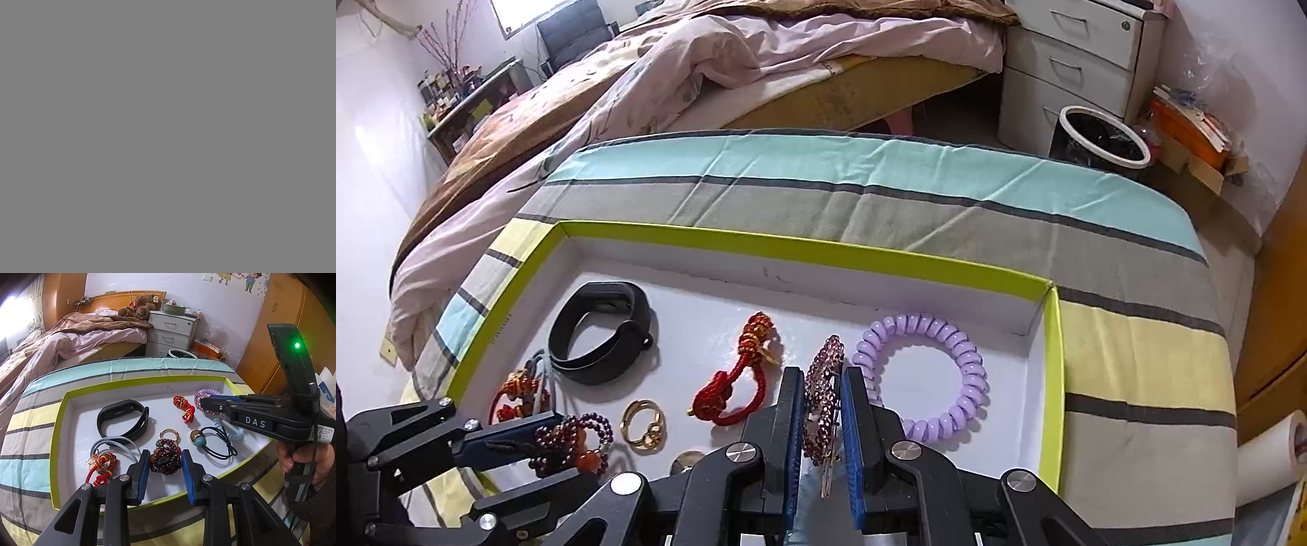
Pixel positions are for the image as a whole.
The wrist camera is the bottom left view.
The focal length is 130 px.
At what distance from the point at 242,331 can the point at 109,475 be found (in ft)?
5.424

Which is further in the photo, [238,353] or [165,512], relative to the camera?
[238,353]

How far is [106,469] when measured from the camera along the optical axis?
109 millimetres

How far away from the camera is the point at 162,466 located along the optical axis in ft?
0.364

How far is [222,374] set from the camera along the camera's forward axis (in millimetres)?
302

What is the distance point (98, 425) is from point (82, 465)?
0.050 m

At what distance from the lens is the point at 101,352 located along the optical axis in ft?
2.071

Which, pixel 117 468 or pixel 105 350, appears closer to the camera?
pixel 117 468

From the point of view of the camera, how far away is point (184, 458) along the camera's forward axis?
0.104 metres

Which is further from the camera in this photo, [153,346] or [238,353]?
[238,353]

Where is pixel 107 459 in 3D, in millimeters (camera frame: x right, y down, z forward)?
(-57, 38, 109)

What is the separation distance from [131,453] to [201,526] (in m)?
0.108

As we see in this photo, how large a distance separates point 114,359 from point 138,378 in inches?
5.32

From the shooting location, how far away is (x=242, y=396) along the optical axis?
0.158m

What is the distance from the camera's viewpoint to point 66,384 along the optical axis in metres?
0.189

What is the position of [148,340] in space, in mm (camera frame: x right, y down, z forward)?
(-168, -728, 1022)

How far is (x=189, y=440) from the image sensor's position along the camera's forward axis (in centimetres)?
15.8

